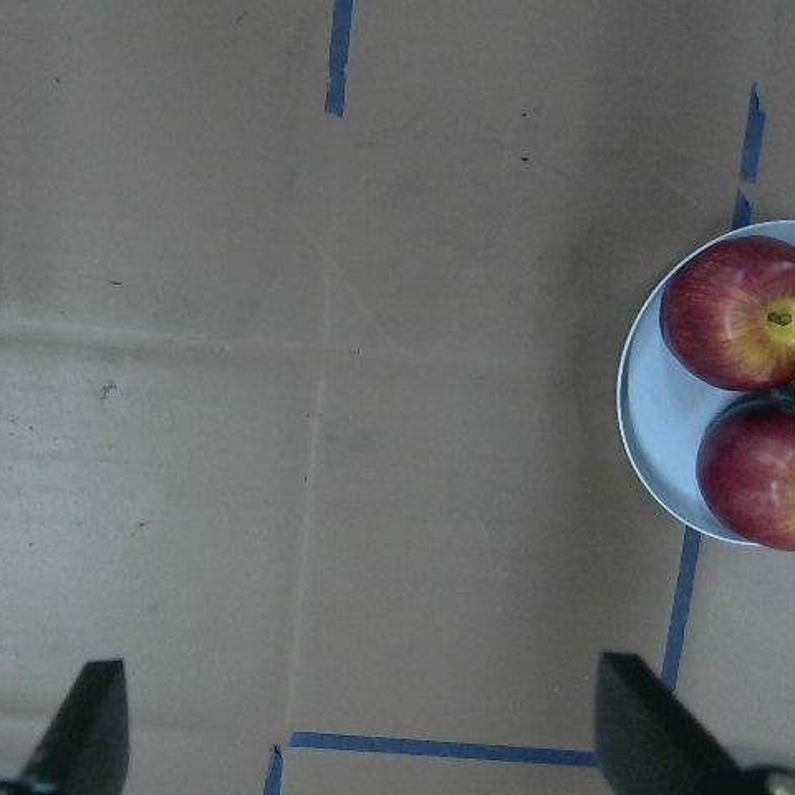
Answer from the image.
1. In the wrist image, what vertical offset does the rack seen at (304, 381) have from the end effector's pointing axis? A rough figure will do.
no rack in this image
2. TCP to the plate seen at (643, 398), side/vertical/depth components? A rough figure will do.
181 millimetres to the right, 30 millimetres up, 283 millimetres forward
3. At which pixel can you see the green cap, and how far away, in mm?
not in frame
